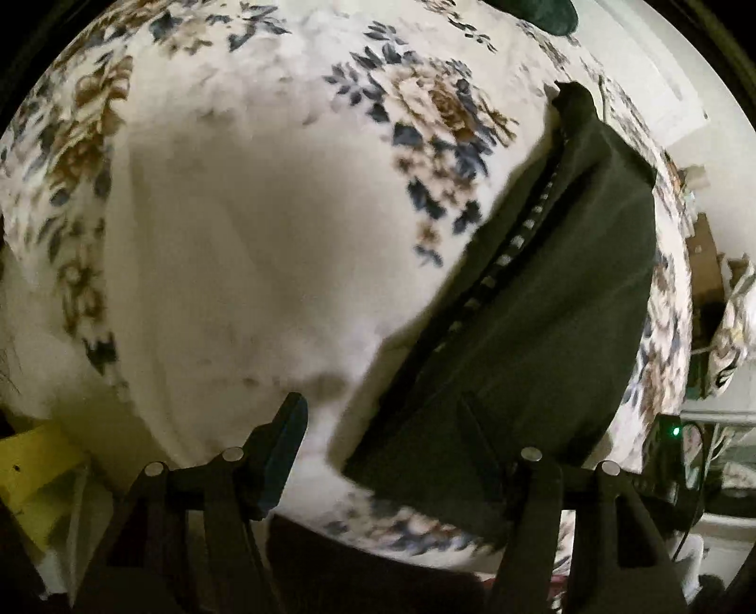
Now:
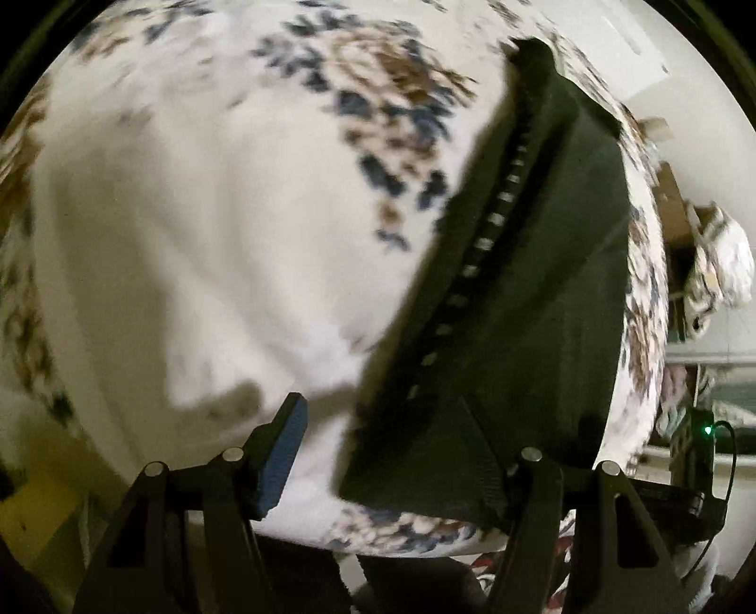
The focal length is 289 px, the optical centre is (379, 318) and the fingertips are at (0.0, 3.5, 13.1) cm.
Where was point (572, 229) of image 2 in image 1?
[591, 267]
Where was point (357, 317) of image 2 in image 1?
[390, 317]
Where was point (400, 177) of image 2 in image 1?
[441, 204]
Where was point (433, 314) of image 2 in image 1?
[448, 311]
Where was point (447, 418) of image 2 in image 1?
[448, 414]
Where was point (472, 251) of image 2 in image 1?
[492, 266]
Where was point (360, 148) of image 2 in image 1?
[408, 175]
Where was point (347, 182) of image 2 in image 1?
[394, 203]
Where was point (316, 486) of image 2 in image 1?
[324, 466]
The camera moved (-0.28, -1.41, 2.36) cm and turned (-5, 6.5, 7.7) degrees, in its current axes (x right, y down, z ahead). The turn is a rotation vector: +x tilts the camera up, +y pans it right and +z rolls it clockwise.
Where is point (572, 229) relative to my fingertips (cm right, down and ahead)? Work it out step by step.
Same point in image 1: (591, 267)
Lens distortion: too large to triangulate
Depth: about 19.6 cm
Right of the camera: about 16.3 cm
Down from the camera: about -7.6 cm
Offset = (right, down, depth) - fingertips = (16.3, -7.6, 19.6) - (0.0, 3.5, 13.1) = (16.3, -11.1, 6.5) cm
Between the fingers? no
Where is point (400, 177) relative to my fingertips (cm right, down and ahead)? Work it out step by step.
Same point in image 1: (441, 204)
Lens distortion: too large to triangulate
Depth: about 14.8 cm
Right of the camera: about 1.2 cm
Down from the camera: about -7.9 cm
Offset = (right, down, depth) - fingertips = (1.2, -7.9, 14.8) - (0.0, 3.5, 13.1) = (1.2, -11.4, 1.7) cm
Between the fingers? no
